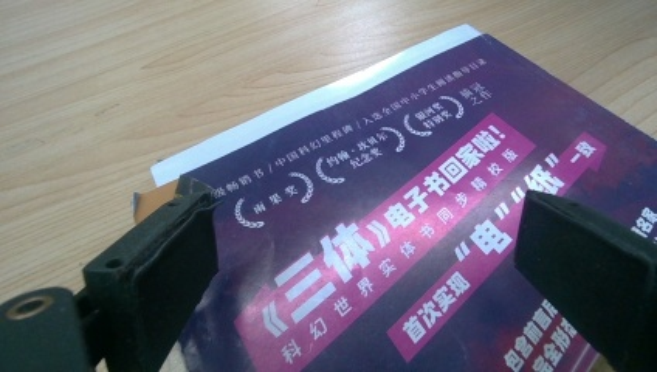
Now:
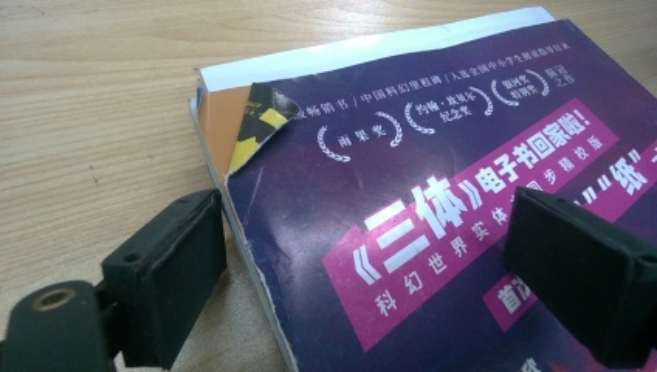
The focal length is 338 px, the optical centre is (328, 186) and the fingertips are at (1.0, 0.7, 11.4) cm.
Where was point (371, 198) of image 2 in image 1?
[281, 256]
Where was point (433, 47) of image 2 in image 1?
[346, 97]
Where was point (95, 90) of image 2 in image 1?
[82, 198]
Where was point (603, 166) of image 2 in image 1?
[518, 178]
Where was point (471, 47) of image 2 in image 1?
[384, 88]
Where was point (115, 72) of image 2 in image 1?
[97, 178]
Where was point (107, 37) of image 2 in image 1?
[90, 150]
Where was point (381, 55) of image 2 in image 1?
[296, 117]
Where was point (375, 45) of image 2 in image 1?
[293, 108]
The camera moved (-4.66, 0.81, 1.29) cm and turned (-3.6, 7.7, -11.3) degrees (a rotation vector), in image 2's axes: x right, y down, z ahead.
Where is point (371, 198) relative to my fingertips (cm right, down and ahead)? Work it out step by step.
In image 1: (281, 256)
Lens distortion: small
Without the rotation = (281, 256) rotated by (3.6, -7.7, 11.3) degrees = (223, 221)
Disparity in x = 223 - 371 = -148 px
Pixels from centre = 223 - 328 = -105 px
Depth = (focal length · move right - pixels from centre · move ahead) / disparity = (338 · (-4.66) - (-105) · 1.29) / (-148) = (-1575.08 - (-135.45)) / (-148) = -1439.63 / (-148) = 9.7 cm
Right of the camera = (x - centre x) · depth / focal length = (371 - 328) · 9.7 / 338 = 1.2 cm
Down from the camera = (y - centre y) · depth / focal length = (198 - 186) · 9.7 / 338 = 0.3 cm
From the fingertips = (right, down, depth) - fingertips = (1.2, 0.3, 9.7) - (1.0, 0.7, 11.4) = (0.2, -0.4, -1.7) cm
Between the fingers? yes
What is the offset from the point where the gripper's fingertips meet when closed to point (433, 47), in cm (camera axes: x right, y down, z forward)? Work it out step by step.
In image 1: (346, 97)
Lens distortion: small
Without the rotation = (346, 97) rotated by (3.6, -7.7, 11.3) degrees = (320, 75)
Disparity in x = 320 - 433 = -113 px
Pixels from centre = 320 - 328 = -8 px
Depth = (focal length · move right - pixels from centre · move ahead) / disparity = (338 · (-4.66) - (-8) · 1.29) / (-113) = (-1575.08 - (-10.32)) / (-113) = -1564.76 / (-113) = 13.8 cm
Right of the camera = (x - centre x) · depth / focal length = (433 - 328) · 13.8 / 338 = 4.3 cm
Down from the camera = (y - centre y) · depth / focal length = (47 - 186) · 13.8 / 338 = -5.7 cm
From the fingertips = (right, down, depth) - fingertips = (4.3, -5.7, 13.8) - (1.0, 0.7, 11.4) = (3.3, -6.4, 2.4) cm
Between the fingers? no
